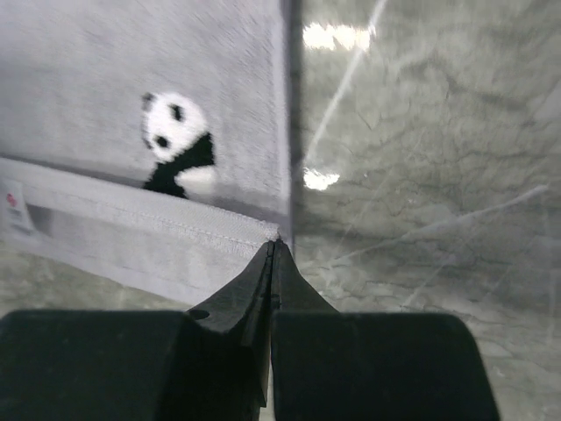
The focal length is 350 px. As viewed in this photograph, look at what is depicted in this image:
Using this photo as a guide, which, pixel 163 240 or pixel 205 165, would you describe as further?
pixel 163 240

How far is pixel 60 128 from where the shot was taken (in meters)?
0.20

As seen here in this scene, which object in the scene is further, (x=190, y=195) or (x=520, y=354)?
(x=190, y=195)

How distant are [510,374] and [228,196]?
154 millimetres

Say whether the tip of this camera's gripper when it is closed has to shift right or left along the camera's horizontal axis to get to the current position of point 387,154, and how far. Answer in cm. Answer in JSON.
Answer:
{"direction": "right", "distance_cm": 4.6}

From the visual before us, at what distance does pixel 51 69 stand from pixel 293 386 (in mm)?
231

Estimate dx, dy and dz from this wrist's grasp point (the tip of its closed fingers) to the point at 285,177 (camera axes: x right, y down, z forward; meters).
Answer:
(0.004, -0.033, 0.011)

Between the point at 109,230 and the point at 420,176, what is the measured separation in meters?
0.19

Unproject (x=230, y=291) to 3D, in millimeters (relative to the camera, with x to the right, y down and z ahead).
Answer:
(-15, 22, 91)

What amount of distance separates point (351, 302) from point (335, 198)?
0.179 ft

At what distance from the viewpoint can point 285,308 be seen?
0.08 m

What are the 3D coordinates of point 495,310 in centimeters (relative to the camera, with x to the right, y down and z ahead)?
(8.9, 4.3, 14.5)

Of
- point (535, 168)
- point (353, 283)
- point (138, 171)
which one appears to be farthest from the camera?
point (138, 171)

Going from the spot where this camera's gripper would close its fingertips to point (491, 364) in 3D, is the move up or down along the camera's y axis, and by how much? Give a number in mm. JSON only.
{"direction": "down", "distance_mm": 52}

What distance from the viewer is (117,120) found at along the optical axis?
18.6 cm

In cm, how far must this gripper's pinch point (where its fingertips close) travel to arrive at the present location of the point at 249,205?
3.4

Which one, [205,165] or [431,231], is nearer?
[431,231]

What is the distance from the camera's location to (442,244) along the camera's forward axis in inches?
5.71

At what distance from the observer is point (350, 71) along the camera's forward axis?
0.449ft

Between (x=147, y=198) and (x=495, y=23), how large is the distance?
177 millimetres

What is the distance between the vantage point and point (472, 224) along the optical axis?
5.42 inches

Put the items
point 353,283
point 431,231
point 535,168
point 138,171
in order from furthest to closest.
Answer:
point 138,171 > point 353,283 > point 431,231 > point 535,168

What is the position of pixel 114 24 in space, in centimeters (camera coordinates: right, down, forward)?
(-8.4, -9.0, 16.6)

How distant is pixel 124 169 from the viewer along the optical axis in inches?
7.76

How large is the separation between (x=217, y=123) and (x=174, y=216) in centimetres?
5.9

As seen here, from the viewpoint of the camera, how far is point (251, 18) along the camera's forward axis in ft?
0.46

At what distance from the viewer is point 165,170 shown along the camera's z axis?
186 mm
